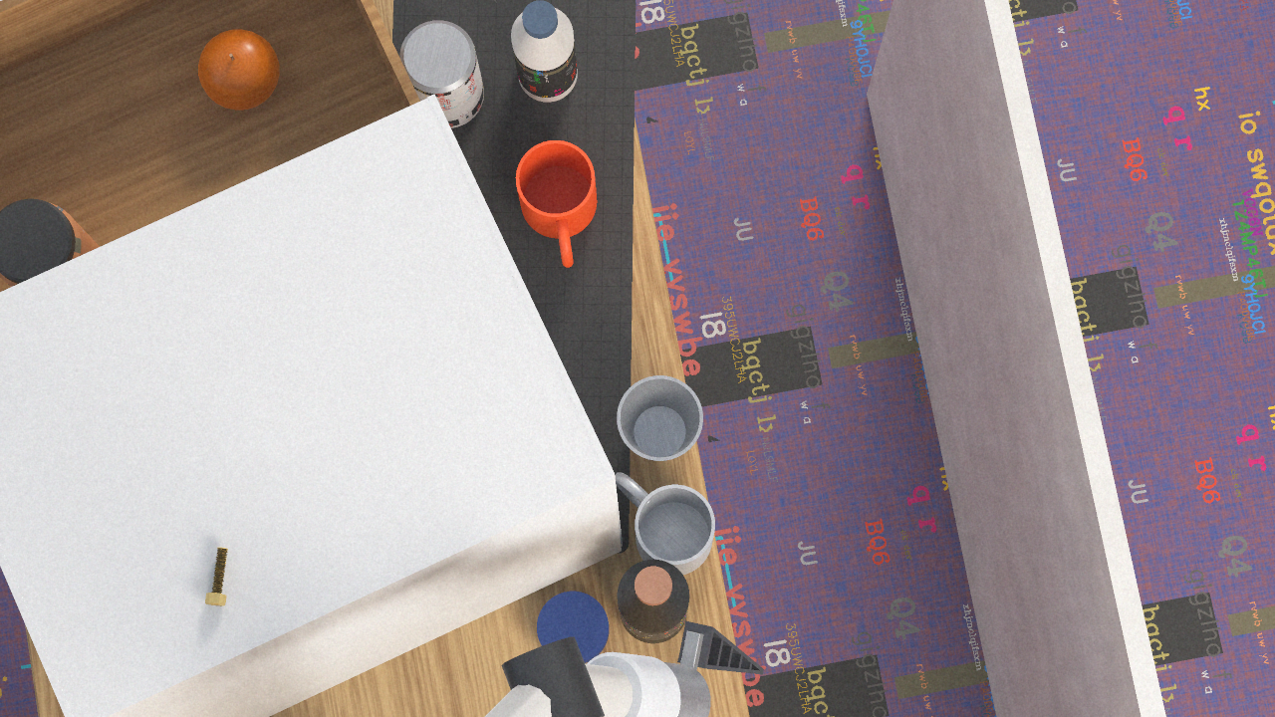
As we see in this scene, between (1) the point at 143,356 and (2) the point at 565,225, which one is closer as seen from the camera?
(1) the point at 143,356

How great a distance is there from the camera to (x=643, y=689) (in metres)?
1.82

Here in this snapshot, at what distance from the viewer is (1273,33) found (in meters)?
3.11

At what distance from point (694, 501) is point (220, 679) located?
515mm

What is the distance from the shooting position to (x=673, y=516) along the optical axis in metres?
2.30

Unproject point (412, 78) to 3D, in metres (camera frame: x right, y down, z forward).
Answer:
(-0.194, -0.242, 2.247)

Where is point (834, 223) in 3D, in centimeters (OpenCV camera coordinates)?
(23.2, -15.9, 306.8)

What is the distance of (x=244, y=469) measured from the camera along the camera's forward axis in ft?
6.01

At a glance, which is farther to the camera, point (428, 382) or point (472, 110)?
point (472, 110)

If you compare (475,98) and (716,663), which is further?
(475,98)

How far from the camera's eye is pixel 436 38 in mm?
2253

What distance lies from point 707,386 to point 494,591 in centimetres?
92.6

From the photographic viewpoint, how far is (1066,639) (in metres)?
2.41

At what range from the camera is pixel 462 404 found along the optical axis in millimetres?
1841

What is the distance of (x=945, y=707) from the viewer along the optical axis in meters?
2.97

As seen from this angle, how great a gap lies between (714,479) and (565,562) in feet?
2.79

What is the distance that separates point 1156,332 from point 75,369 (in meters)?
1.56
